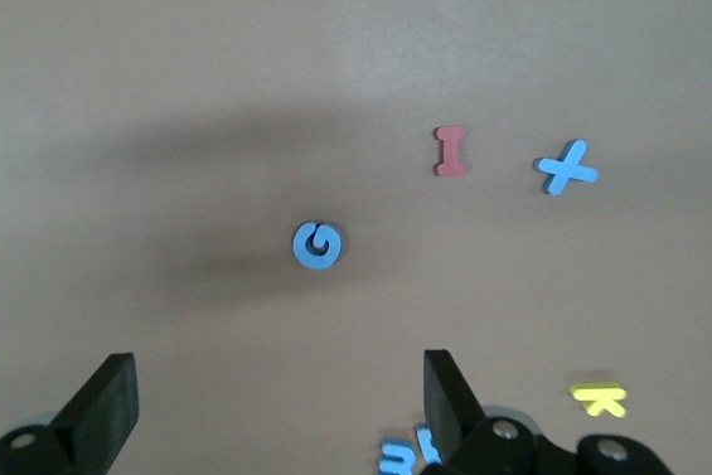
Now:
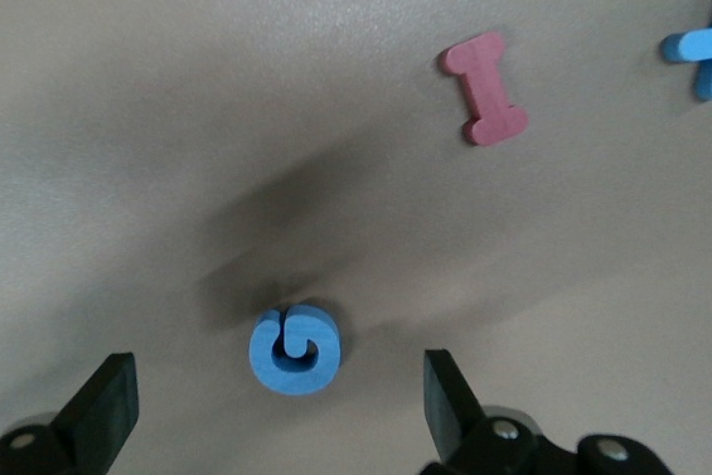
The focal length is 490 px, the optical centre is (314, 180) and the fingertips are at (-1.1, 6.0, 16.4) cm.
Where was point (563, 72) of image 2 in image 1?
[488, 156]
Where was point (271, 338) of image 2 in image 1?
[308, 232]
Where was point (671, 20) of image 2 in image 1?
[542, 150]
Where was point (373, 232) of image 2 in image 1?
[374, 195]
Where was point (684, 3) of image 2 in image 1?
[551, 144]
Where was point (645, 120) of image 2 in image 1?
[518, 192]
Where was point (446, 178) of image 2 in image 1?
[421, 185]
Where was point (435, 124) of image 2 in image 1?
[422, 159]
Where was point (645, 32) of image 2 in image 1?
[530, 151]
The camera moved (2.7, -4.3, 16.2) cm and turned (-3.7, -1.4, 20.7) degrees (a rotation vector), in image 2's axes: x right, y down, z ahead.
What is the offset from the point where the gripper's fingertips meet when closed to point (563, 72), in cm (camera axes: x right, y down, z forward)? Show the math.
Same point in image 1: (488, 156)
Lens distortion: small
With the camera's turn undone = (488, 156) rotated by (3.7, 1.4, -20.7) degrees = (477, 61)
Disparity in x = 477 − 563 = -86 px
Pixels from centre = 477 − 314 = 163 px
Depth = (focal length × move right − pixels from centre × move ahead) ÷ disparity = (490 × 2.7 − 163 × 16.2) ÷ (-86) = (1323 − 2640.6) ÷ (-86) = -1317.6 ÷ (-86) = 15.3 cm
Right of the camera = (x − centre x) × depth ÷ focal length = (563 − 314) × 15.3 ÷ 490 = 7.8 cm
Down from the camera = (y − centre y) × depth ÷ focal length = (72 − 180) × 15.3 ÷ 490 = -3.4 cm
From the fingertips = (right, down, depth) − fingertips = (7.8, -3.4, 15.3) − (-1.1, 6.0, 16.4) = (8.9, -9.4, -1.1) cm
Between the fingers? no
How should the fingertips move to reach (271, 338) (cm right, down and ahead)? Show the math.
Same point in image 1: (308, 232)
Lens distortion: small
With the camera's turn undone = (308, 232) rotated by (3.7, 1.4, -20.7) degrees = (333, 198)
Disparity in y = 198 − 338 = -140 px
Pixels from centre = 198 − 180 = 18 px
Depth = (focal length × move down − pixels from centre × move ahead) ÷ disparity = (490 × (-4.3) − 18 × 16.2) ÷ (-140) = (-2107 − 291.6) ÷ (-140) = -2398.6 ÷ (-140) = 17.1 cm
Right of the camera = (x − centre x) × depth ÷ focal length = (271 − 314) × 17.1 ÷ 490 = -1.5 cm
Down from the camera = (y − centre y) × depth ÷ focal length = (338 − 180) × 17.1 ÷ 490 = 5.5 cm
From the fingertips = (right, down, depth) − fingertips = (-1.5, 5.5, 17.1) − (-1.1, 6.0, 16.4) = (-0.4, -0.5, 0.7) cm
Between the fingers? maybe
